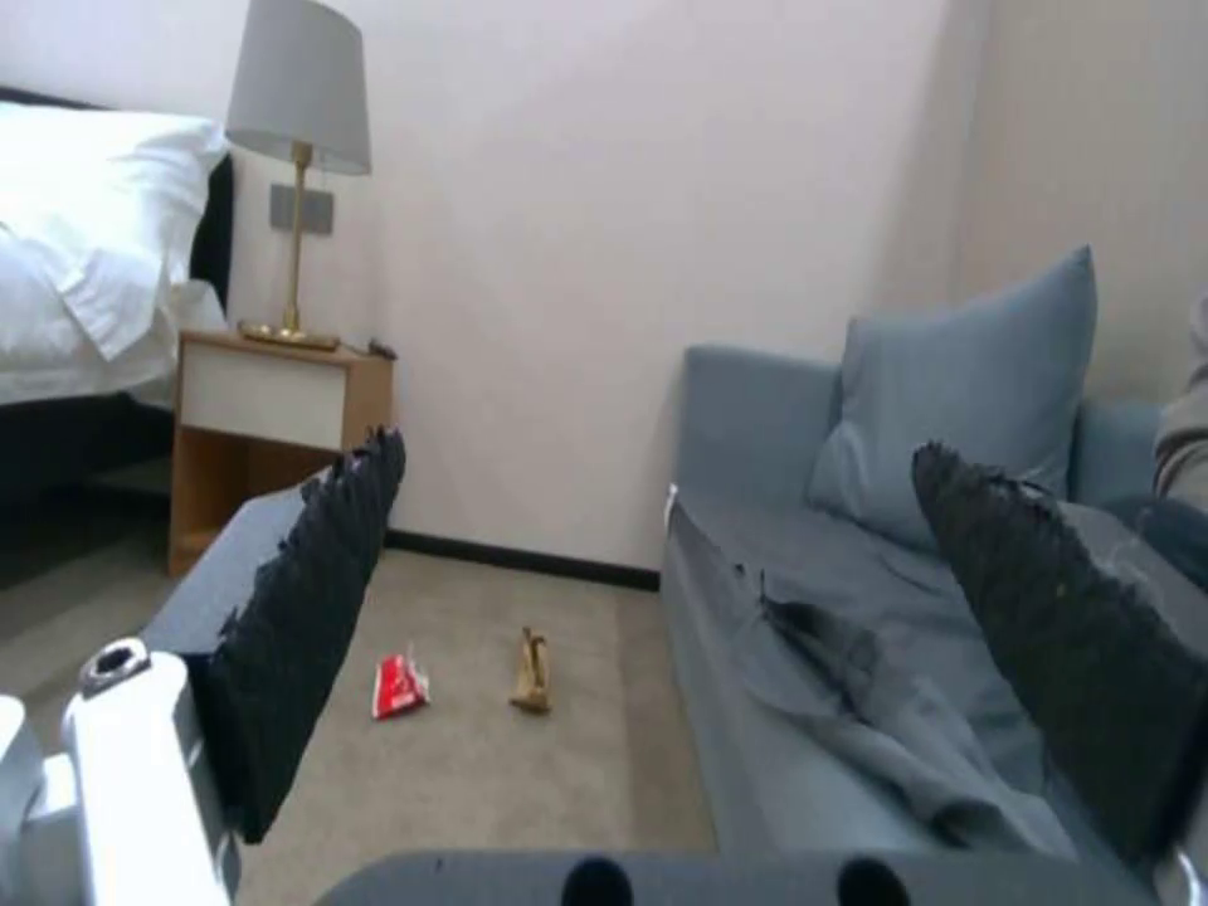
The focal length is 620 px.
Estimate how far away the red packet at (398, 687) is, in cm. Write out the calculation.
Actual span ≈ 10.1 cm
Edge pixels: (374, 687), (428, 687)
Span in the image = 428 − 374 = 54 px
Distance = focal length × actual span ÷ span in the image = 620 × 10.1 ÷ 54 = 116.0 cm
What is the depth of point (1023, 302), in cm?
119.9
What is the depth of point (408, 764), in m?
0.996
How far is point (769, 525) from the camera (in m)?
1.299
